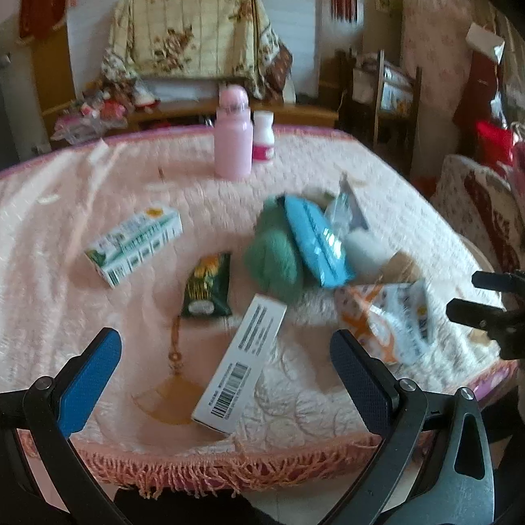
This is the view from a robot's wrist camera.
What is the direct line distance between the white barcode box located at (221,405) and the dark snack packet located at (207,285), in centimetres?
12.2
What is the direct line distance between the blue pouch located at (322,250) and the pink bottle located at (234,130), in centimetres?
25.8
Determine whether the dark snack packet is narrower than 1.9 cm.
No
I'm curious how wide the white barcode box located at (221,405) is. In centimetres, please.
2.6
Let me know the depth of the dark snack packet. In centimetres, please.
23.5
